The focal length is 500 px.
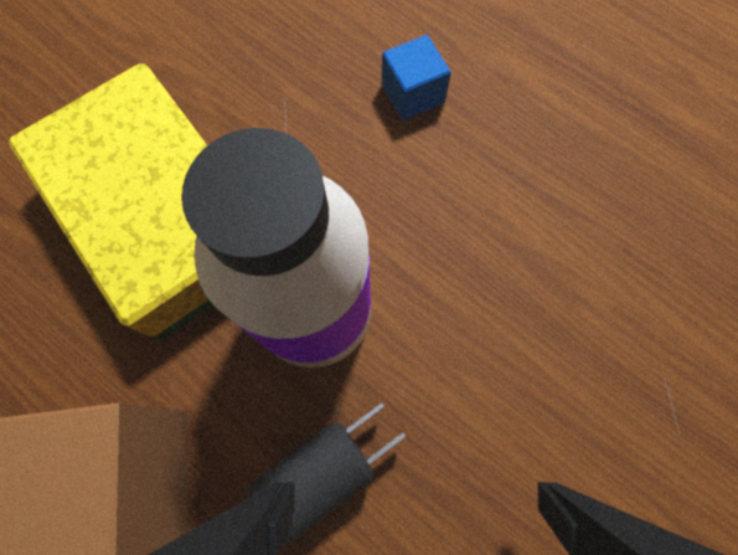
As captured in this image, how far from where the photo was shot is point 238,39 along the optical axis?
0.250 m

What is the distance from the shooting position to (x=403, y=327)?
20.6 cm

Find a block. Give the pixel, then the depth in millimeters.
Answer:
(81,491), 137 millimeters

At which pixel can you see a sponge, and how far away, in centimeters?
[123, 196], 19.1 centimeters

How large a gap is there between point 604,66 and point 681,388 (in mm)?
153

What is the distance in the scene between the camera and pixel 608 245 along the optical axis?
21.5 centimetres

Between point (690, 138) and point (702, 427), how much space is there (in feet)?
0.423

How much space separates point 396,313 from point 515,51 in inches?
5.65

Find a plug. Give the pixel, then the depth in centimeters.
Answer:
(321, 474), 16.4 centimeters

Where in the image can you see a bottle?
(279,246)

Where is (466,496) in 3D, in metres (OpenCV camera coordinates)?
(0.036, 0.081, 0.187)

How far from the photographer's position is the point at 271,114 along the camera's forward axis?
237 mm

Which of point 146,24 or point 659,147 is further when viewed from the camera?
point 146,24

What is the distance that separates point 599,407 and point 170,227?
6.98 inches

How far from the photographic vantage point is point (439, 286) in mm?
211

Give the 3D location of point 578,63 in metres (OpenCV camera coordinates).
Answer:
(0.101, -0.103, 0.243)

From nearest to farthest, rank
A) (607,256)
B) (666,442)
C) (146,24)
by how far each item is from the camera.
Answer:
(666,442), (607,256), (146,24)

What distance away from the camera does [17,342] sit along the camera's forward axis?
0.207m

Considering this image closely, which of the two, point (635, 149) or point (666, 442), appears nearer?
point (666, 442)

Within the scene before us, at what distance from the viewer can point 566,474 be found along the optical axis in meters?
0.188

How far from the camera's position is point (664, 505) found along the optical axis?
184mm

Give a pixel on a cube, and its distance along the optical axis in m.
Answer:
(414,77), 0.215 m
